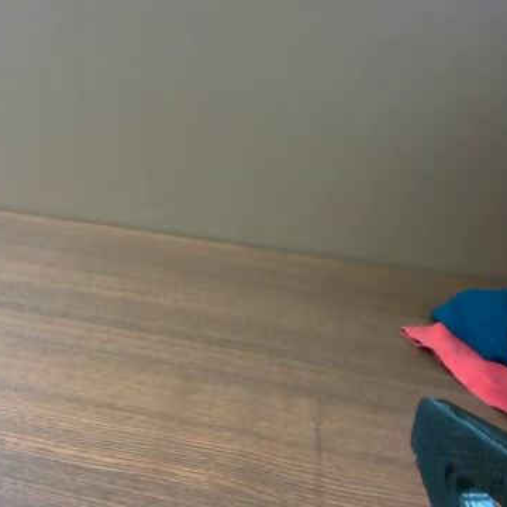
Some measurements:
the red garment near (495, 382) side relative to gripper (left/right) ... right
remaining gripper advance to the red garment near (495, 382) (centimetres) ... 24.3
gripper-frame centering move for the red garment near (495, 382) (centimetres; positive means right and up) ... [25.2, -19.7]
